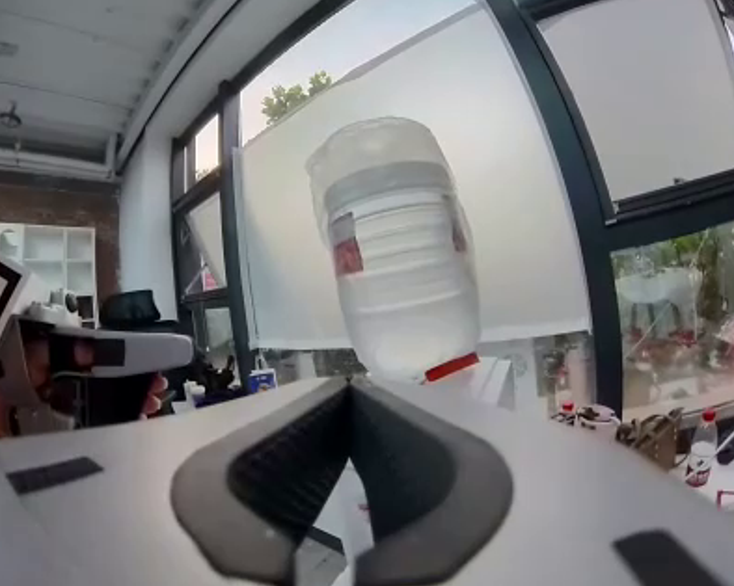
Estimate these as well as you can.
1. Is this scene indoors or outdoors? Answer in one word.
Indoors
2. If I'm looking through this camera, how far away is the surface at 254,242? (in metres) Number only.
1.53
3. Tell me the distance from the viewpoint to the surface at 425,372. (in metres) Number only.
0.44
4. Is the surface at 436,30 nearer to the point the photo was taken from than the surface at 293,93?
yes
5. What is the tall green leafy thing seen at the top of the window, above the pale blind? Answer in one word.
Tree
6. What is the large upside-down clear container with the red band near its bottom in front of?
It is in front of a window covered by a pale blind.
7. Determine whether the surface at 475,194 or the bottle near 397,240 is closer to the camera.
bottle near 397,240
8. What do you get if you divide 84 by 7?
Dividing 84 by 7 gives 12.
